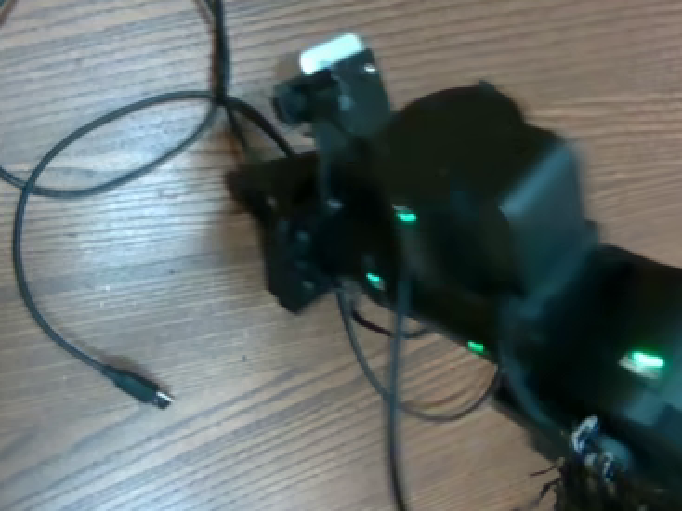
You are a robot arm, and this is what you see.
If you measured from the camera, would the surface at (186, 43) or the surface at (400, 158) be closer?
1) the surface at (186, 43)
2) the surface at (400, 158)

2

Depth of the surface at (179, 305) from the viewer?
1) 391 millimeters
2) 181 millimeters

1

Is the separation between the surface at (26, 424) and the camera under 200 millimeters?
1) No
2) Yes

1

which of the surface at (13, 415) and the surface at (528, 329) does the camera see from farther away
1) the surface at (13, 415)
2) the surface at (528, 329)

1

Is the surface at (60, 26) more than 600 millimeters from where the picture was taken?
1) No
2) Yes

1

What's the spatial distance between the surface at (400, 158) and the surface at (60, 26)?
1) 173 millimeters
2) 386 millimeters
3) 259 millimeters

3

